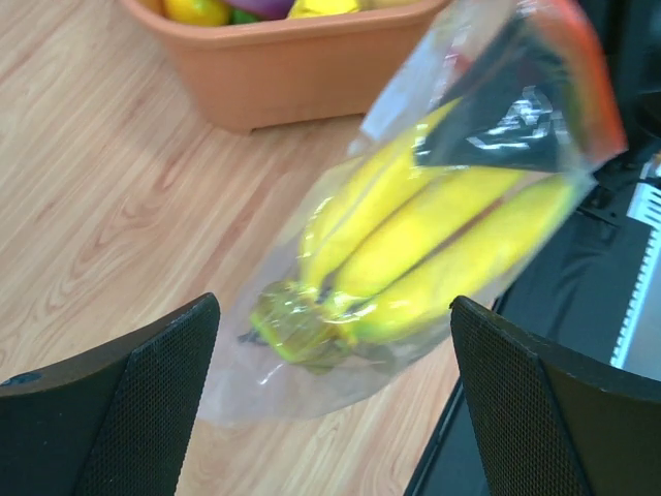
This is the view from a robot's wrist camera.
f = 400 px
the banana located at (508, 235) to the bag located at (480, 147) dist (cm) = 5.6
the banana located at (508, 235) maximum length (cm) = 14.2
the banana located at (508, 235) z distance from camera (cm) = 23.4
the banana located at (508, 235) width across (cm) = 3.2
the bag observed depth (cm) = 21.3
